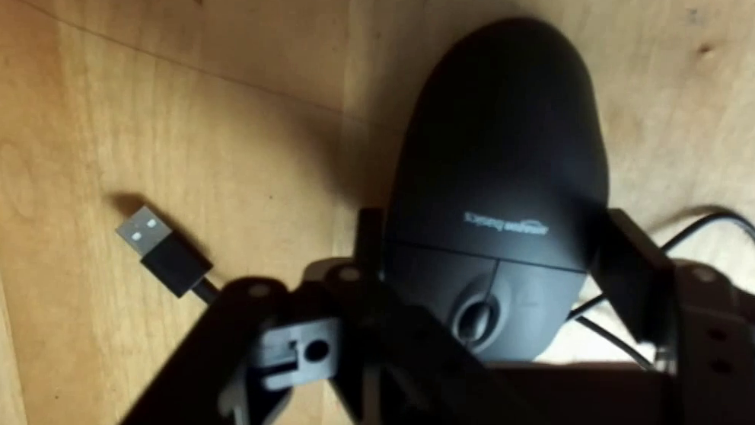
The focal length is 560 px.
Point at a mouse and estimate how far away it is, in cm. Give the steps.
Position in the image: (497, 206)
Opposite edges: (397, 164), (605, 211)
Size in the image = sqrt((605 - 397)^2 + (211 - 164)^2) = 213 px
Physical size ≈ 5.7 cm
Depth = focal length * physical size / size in the image = 560 * 5.7 / 213 = 15.0 cm
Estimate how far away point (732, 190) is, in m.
0.177
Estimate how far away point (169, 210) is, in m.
0.182
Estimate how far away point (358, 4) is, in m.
0.159
